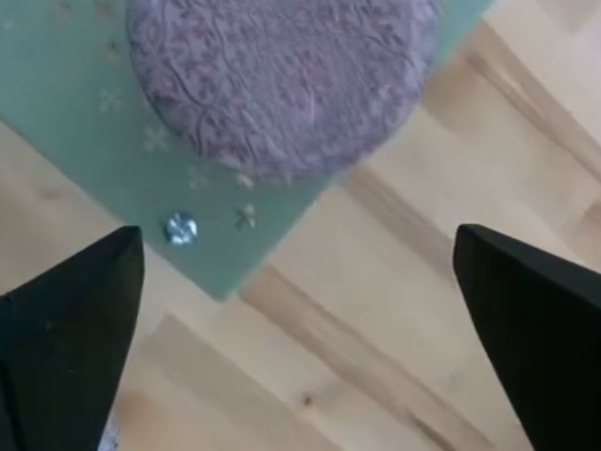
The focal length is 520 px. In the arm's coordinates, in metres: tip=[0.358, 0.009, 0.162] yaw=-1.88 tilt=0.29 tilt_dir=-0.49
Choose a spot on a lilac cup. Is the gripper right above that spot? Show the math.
Lilac cup: pixel (277, 26)
Where the gripper would land: (293, 223)
Offset right in the picture: about -0.008 m
Offset up in the picture: about 0.046 m
Picture right, in the arm's axes = (cos(yaw), sin(yaw)) = (cos(-1.88), sin(-1.88)) = (-0.304, -0.953)
Picture up, in the arm's axes = (-sin(yaw), cos(yaw)) = (0.953, -0.304)
Move = offset right * picture right + offset up * picture up = -0.008 * (-0.304, -0.953) + 0.046 * (0.953, -0.304) = (0.046, -0.006) m
New position = tip + move = (0.358, 0.009) + (0.046, -0.006) = (0.404, 0.003) m
Length of the move = sqrt(0.046^2 + (-0.006)^2) = 0.046 m
Lined up (within 0.02 m)? 0.046 >= 0.02, so no
